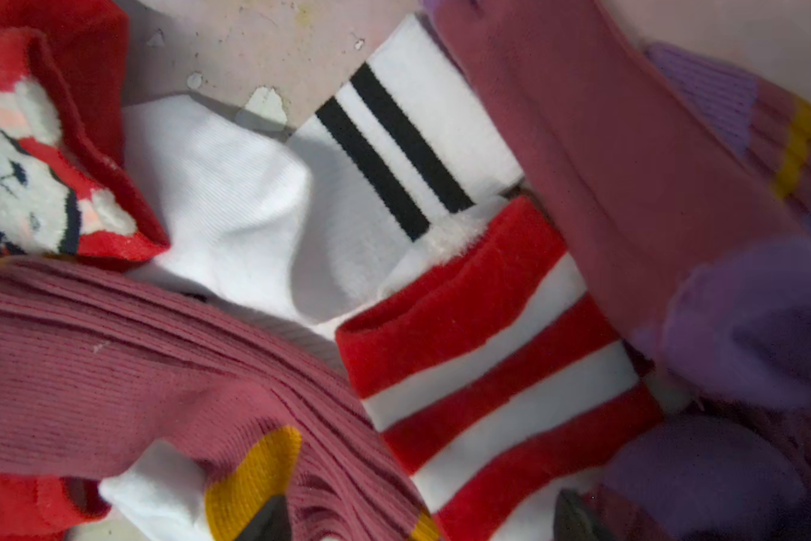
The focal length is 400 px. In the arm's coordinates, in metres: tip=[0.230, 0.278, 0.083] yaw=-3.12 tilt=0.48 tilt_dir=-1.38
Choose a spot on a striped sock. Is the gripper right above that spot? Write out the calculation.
Striped sock: pixel (491, 398)
Going straight down, the gripper lands at: (421, 452)
Gap right in the image: about 0.021 m
Gap up in the image: about 0.017 m
Image right, in the arm's axes = (cos(yaw), sin(yaw)) = (cos(-3.12), sin(-3.12)) = (-1.000, -0.022)
Image up, in the arm's axes = (-sin(yaw), cos(yaw)) = (0.022, -1.000)
Move = gap right * image right + gap up * image up = 0.021 * (-1.000, -0.022) + 0.017 * (0.022, -1.000) = (-0.021, -0.017) m
New position = tip + move = (0.230, 0.278) + (-0.021, -0.017) = (0.209, 0.261) m
Length of the move = sqrt((-0.021)^2 + (-0.017)^2) = 0.027 m
Lined up (within 0.02 m)? 0.027 >= 0.02, so no
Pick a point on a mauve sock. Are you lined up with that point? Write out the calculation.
Mauve sock: pixel (330, 440)
Going straight down, the gripper lands at: (421, 452)
Gap right in the image: about -0.035 m
Gap up in the image: about -0.005 m (as if seen from straight overhead; perspective puts the point's pixel above the landing spot)
Image right, in the arm's axes = (cos(yaw), sin(yaw)) = (cos(-3.12), sin(-3.12)) = (-1.000, -0.022)
Image up, in the arm's axes = (-sin(yaw), cos(yaw)) = (0.022, -1.000)
Move = gap right * image right + gap up * image up = -0.035 * (-1.000, -0.022) + (-0.005) * (0.022, -1.000) = (0.035, 0.006) m
New position = tip + move = (0.230, 0.278) + (0.035, 0.006) = (0.265, 0.284) m
Length of the move = sqrt(0.035^2 + 0.006^2) = 0.036 m
Lined up (within 0.02 m)? 0.036 >= 0.02, so no
